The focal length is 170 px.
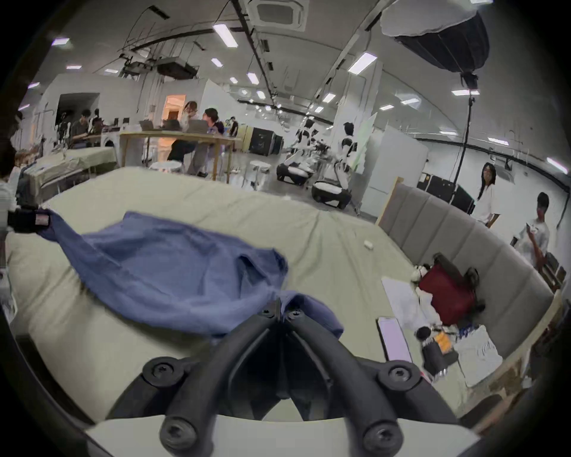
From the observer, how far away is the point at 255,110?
278.60 inches

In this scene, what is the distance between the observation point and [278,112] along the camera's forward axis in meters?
7.03

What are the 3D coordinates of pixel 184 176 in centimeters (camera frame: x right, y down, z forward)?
(-67.0, -34.4, 95.7)

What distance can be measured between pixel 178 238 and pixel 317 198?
272.0 centimetres

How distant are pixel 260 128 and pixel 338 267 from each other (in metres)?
8.22

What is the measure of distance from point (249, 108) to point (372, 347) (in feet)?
31.61

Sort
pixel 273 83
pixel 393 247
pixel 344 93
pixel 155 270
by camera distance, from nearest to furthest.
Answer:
pixel 155 270
pixel 393 247
pixel 344 93
pixel 273 83

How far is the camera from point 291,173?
3514mm

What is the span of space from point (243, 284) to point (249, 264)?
66 millimetres

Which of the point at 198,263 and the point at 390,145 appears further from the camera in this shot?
the point at 390,145

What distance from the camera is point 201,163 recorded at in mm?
2123

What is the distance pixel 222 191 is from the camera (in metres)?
0.87

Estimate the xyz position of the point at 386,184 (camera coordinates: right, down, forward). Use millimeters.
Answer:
(1853, -814, 2709)

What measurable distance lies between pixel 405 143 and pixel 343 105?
3416mm

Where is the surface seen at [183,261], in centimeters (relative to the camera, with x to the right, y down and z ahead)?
(-24.4, 7.9, 35.3)

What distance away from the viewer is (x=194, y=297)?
0.28 metres

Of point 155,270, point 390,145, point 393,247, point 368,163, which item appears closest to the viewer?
point 155,270

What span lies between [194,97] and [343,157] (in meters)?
6.41

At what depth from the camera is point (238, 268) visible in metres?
0.38

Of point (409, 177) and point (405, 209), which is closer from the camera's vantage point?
point (405, 209)

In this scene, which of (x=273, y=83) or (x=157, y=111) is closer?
(x=157, y=111)

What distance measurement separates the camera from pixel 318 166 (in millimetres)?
3809

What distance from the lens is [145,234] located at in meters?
0.37
